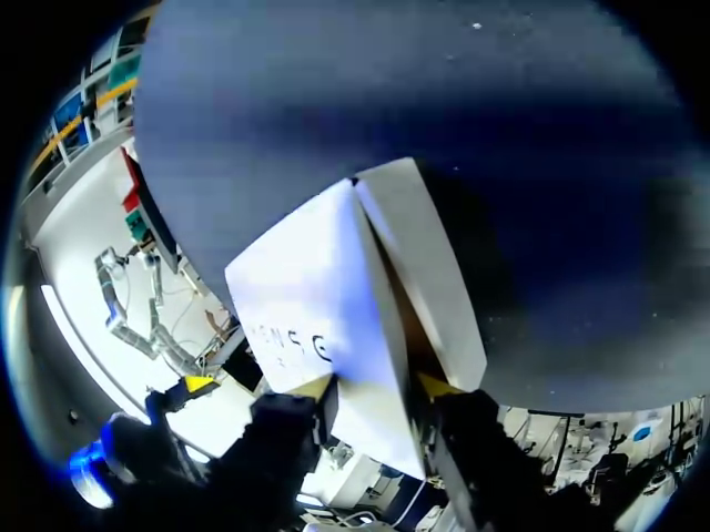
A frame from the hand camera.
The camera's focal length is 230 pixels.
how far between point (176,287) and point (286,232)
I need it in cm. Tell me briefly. A straight line from point (176,287) to point (286,232) would be 302 centimetres long.
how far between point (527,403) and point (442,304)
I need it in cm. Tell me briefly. A straight line from point (527,403) to point (442,304) would be 17 centimetres long.
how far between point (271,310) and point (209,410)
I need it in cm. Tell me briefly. A straight line from point (271,310) to point (209,410) would be 334 centimetres long.
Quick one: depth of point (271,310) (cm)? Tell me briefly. The camera is separated from point (271,310) by 13 centimetres.
